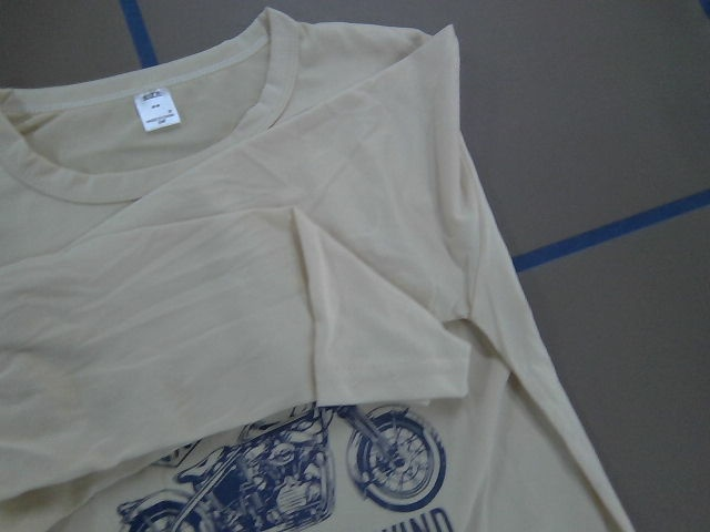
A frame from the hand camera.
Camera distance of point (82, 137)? 298 millimeters
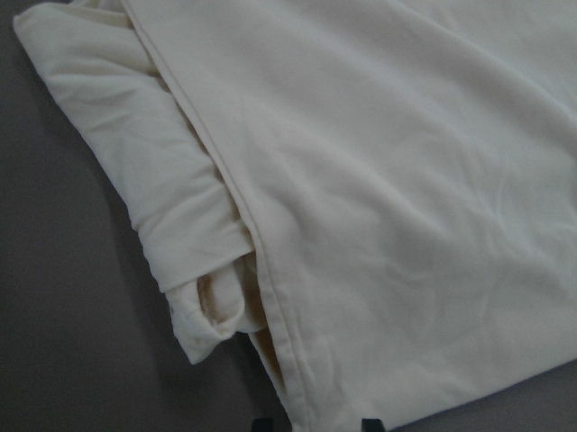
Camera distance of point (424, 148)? 189 millimeters
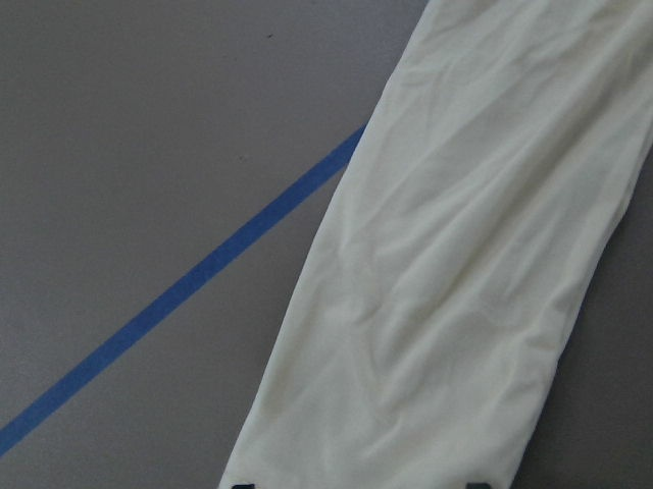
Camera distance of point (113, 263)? 221 millimeters
